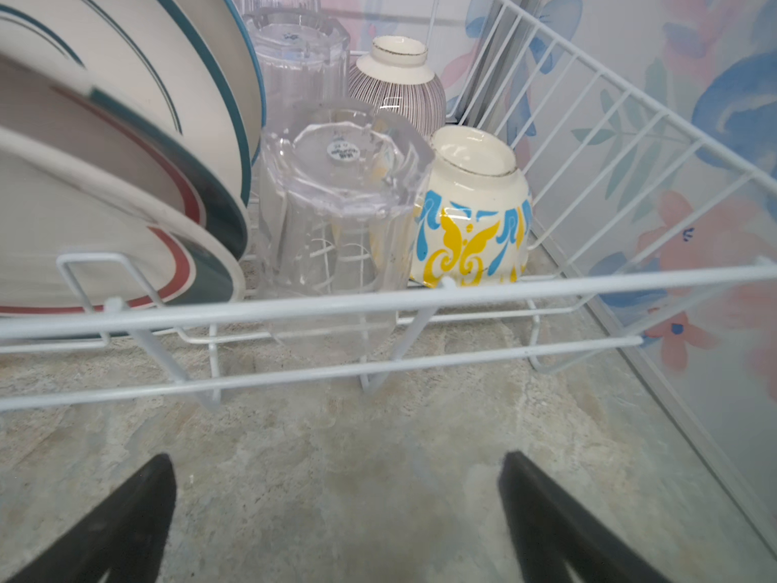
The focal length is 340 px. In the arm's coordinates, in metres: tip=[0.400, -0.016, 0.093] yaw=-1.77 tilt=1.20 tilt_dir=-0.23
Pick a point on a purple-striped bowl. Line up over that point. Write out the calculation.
Purple-striped bowl: at (396, 87)
Spot straight below the gripper: (317, 526)
Offset right in the image ≈ 0.052 m
Offset up in the image ≈ 0.281 m
Image right, in the arm's axes = (cos(yaw), sin(yaw)) = (cos(-1.77), sin(-1.77)) = (-0.198, -0.980)
Image up, in the arm's axes = (-sin(yaw), cos(yaw)) = (0.980, -0.198)
Move = offset right × image right + offset up × image up = 0.052 × (-0.198, -0.980) + 0.281 × (0.980, -0.198) = (0.265, -0.107) m
Goal = tip + move = (0.400, -0.016) + (0.265, -0.107) = (0.665, -0.123) m
Distance to move = √(0.265² + (-0.107)²) = 0.286 m
Lined up to begin with (within 0.02 m)? 0.286 ≥ 0.02, so no
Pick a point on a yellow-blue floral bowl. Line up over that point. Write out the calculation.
Yellow-blue floral bowl: at (473, 210)
Spot straight below the gripper: (317, 526)
Offset right in the image ≈ 0.077 m
Offset up in the image ≈ 0.128 m
Image right, in the arm's axes = (cos(yaw), sin(yaw)) = (cos(-1.77), sin(-1.77)) = (-0.198, -0.980)
Image up, in the arm's axes = (-sin(yaw), cos(yaw)) = (0.980, -0.198)
Move = offset right × image right + offset up × image up = 0.077 × (-0.198, -0.980) + 0.128 × (0.980, -0.198) = (0.110, -0.101) m
Goal = tip + move = (0.400, -0.016) + (0.110, -0.101) = (0.510, -0.117) m
Distance to move = √(0.110² + (-0.101)²) = 0.149 m
Lined up to begin with (within 0.02 m)? 0.149 ≥ 0.02, so no
